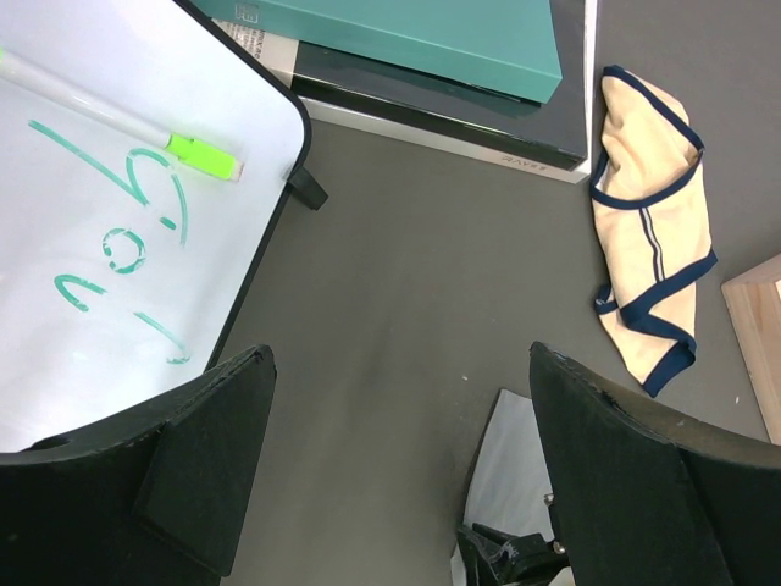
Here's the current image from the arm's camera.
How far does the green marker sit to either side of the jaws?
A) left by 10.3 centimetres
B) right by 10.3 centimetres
A
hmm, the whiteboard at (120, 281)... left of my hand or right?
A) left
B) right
A
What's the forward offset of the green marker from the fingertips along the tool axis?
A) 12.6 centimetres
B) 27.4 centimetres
A
